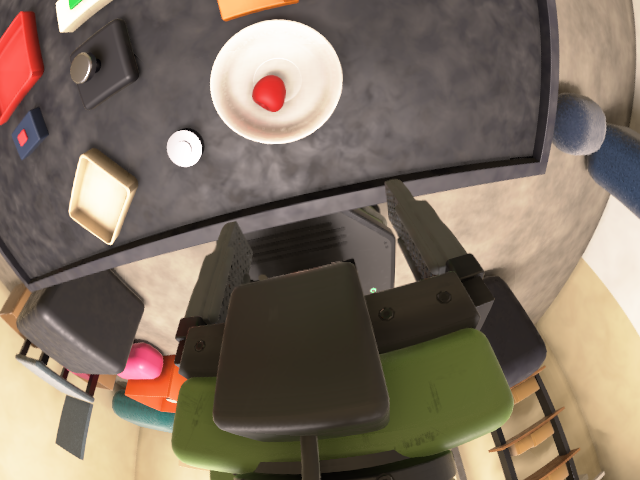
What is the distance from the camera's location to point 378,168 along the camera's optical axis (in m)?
0.349

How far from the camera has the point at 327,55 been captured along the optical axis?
215 mm

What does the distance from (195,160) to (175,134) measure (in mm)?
46

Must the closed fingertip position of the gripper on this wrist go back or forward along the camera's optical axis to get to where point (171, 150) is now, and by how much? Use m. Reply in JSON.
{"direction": "forward", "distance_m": 0.121}

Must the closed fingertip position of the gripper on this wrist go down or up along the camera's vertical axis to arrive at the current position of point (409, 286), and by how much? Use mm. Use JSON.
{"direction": "down", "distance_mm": 28}

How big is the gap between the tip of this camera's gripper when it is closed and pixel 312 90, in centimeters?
19.3

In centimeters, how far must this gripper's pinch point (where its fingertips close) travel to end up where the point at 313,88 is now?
19.4

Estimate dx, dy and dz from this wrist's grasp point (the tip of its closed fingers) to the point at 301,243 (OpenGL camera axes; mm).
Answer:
(-40, -22, -435)

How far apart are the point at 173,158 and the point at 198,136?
4.8cm

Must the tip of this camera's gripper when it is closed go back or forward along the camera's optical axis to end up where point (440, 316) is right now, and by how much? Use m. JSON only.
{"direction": "back", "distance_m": 0.097}

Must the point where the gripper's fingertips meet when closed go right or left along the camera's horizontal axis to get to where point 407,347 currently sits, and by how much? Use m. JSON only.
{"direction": "right", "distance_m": 0.027}

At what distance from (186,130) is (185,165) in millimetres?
50

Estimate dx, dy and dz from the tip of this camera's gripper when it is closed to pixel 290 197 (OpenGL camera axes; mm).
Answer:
(-39, 49, -203)

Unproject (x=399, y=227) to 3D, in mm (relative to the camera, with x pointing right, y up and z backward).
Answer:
(45, 7, -137)

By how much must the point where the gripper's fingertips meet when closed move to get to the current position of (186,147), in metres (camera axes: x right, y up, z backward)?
(-0.169, 0.106, -0.120)

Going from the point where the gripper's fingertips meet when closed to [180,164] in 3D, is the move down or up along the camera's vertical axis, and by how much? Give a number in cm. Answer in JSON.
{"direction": "up", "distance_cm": 8.9}

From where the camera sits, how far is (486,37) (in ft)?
0.723

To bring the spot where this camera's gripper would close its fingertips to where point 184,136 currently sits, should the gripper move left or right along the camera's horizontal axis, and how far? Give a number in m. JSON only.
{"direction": "left", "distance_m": 0.171}

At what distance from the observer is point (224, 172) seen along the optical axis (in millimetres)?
325

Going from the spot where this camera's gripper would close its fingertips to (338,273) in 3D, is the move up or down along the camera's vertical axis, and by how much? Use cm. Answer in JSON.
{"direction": "down", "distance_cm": 2.1}
